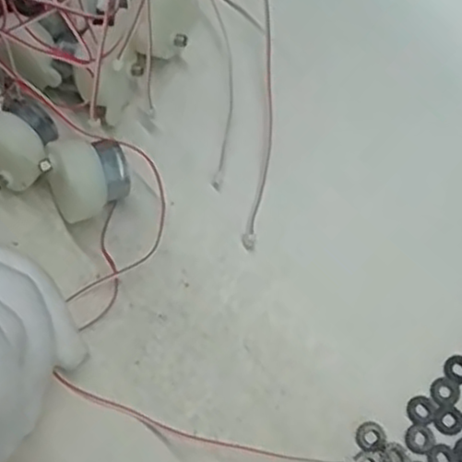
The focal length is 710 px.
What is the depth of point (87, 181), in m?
0.267
